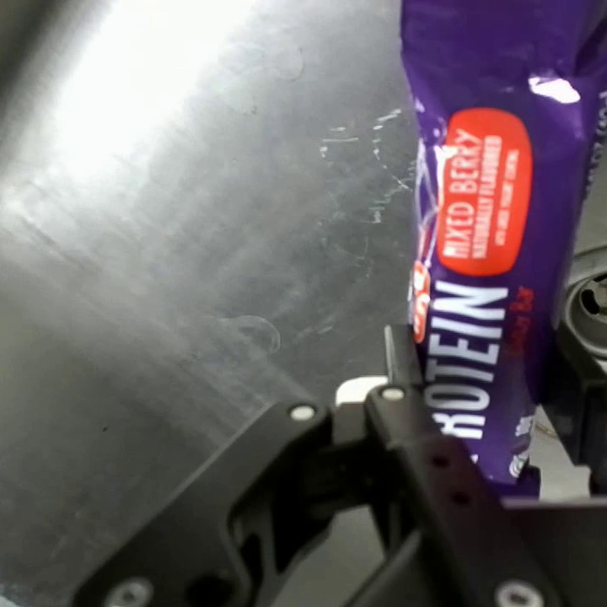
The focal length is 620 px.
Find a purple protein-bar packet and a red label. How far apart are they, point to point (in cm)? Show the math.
Purple protein-bar packet: at (514, 61), depth ~ 11.3 cm
Red label: at (484, 192), depth ~ 12.5 cm
Gap in the image plane ~ 2.2 cm
Depth gap = 12.5 - 11.3 = 1.2 cm
Distance = sqrt(gap in the image plane**2 + depth gap**2) = sqrt(2.2**2 + 1.2**2) = 2.5 cm
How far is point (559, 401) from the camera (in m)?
0.147
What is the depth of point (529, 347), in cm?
14.4
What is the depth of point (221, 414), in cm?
30.7
